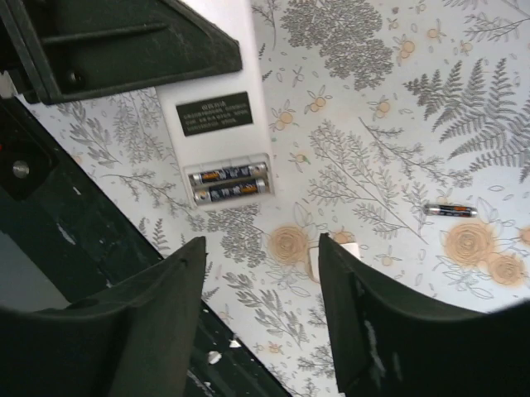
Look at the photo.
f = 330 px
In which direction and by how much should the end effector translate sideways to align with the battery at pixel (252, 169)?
Left 6 mm

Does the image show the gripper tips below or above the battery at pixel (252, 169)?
Below

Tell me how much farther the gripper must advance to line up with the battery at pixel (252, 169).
52 mm

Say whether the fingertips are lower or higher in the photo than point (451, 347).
Higher

